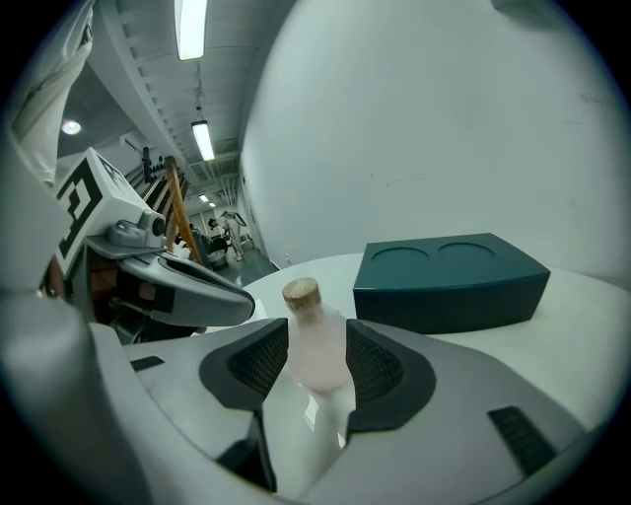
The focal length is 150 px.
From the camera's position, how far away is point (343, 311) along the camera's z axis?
23.9cm

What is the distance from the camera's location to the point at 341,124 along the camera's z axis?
1.497 ft

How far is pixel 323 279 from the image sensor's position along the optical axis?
0.356 m

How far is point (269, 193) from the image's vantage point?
1.556m

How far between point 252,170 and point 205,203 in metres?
3.146

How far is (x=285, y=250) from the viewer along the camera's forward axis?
167.4 cm

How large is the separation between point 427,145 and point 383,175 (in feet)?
0.513

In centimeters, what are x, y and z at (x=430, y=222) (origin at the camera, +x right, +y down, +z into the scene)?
(30.1, -7.2, 33.4)

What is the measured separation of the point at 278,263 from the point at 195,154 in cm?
300.2

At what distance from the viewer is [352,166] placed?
496mm

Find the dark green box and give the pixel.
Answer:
[449, 278]

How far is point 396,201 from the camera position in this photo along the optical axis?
402 millimetres

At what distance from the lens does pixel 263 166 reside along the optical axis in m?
1.442

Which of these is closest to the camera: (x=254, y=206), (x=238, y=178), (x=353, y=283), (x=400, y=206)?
(x=353, y=283)

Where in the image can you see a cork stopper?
(302, 292)

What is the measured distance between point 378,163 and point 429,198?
0.191m

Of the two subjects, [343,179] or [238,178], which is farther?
[238,178]

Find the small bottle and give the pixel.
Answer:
[315, 347]

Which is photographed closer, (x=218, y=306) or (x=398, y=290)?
(x=218, y=306)

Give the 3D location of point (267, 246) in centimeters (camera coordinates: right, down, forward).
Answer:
(-88.4, -7.1, 266.7)
